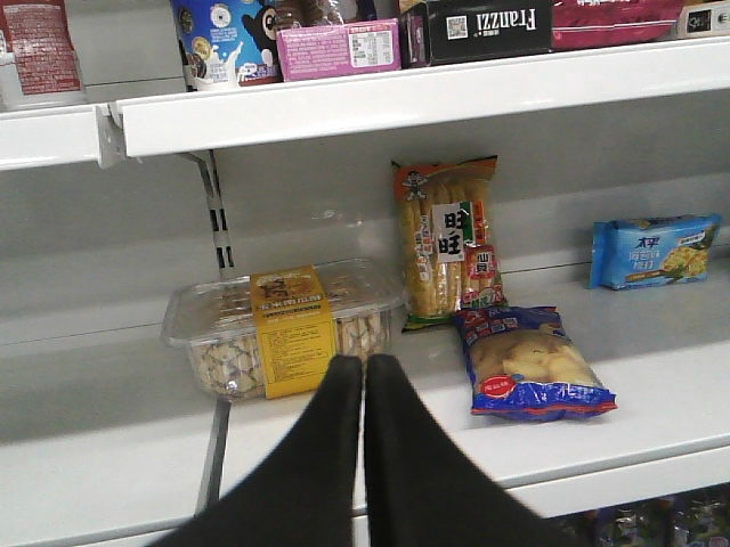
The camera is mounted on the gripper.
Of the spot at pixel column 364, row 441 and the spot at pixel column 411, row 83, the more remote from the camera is the spot at pixel column 411, row 83.
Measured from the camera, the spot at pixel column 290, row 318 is 52.3 centimeters away.
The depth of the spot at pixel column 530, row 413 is 47.1 centimeters.
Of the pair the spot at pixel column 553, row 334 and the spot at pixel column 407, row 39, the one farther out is the spot at pixel column 553, row 334.
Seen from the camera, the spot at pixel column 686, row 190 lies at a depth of 79.4 centimeters.
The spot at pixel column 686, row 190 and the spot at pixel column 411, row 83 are 63.2 centimeters apart.
